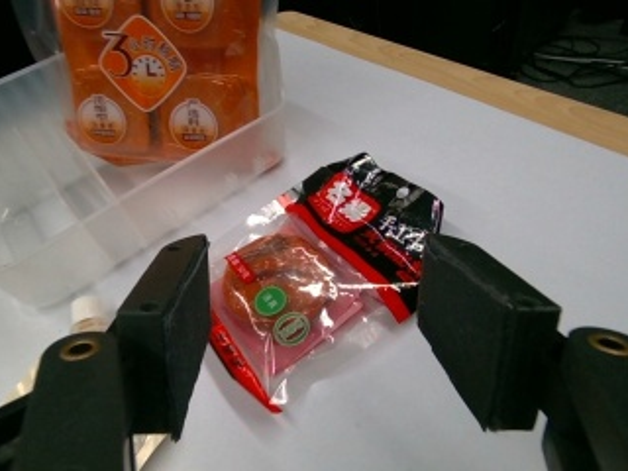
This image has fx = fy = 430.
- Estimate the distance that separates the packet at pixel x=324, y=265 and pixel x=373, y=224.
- 1.8 in
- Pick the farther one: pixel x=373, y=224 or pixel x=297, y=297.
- pixel x=373, y=224
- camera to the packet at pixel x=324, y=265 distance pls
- 9.3 in
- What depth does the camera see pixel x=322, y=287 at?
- 8.9 in
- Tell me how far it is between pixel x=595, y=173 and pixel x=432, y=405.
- 7.7 in
